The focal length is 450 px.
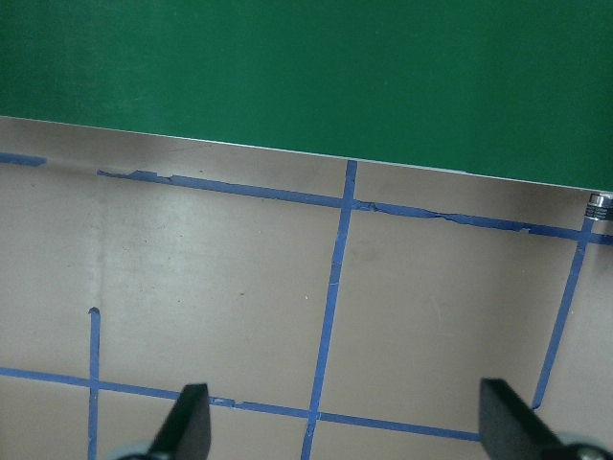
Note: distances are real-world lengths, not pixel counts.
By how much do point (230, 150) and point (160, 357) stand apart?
24.1 cm

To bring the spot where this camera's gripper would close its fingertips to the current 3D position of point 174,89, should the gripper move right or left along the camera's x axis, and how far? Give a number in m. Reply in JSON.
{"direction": "left", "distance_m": 0.118}

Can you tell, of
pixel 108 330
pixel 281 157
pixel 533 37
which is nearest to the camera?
pixel 533 37

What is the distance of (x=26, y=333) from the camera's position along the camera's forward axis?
1.603 ft

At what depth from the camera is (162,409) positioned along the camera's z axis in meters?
0.507

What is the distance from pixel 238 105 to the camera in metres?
0.355

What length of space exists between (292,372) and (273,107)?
0.938ft

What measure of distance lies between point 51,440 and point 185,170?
0.368m

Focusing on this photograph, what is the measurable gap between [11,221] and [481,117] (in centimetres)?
46.3

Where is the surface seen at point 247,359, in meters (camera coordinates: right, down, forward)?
(-0.066, 0.140, 0.486)

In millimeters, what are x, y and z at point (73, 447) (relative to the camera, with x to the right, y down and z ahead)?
(-277, 255, 523)

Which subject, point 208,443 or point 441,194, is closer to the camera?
point 208,443

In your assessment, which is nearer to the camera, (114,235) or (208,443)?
(208,443)

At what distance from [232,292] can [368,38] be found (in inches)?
10.92

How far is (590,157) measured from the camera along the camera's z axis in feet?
1.152

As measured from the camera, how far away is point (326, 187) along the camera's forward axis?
1.433ft

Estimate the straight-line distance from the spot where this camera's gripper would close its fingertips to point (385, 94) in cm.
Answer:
25.5

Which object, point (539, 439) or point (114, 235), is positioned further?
point (114, 235)

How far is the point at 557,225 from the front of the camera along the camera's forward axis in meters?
0.436

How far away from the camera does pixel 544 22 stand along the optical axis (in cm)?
33.2

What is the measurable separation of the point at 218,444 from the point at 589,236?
45.7cm

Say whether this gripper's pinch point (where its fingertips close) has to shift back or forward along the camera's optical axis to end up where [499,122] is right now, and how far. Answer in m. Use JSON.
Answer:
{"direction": "forward", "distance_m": 0.188}

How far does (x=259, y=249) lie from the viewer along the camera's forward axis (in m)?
0.455

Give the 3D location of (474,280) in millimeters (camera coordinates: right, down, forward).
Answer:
(170, 50, 453)

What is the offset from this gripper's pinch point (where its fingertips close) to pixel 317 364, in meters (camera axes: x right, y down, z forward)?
(-0.001, 0.087, 0.324)

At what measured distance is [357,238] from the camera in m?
0.448

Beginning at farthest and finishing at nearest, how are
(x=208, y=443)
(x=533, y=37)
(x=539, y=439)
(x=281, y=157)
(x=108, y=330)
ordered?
(x=108, y=330) → (x=281, y=157) → (x=533, y=37) → (x=208, y=443) → (x=539, y=439)
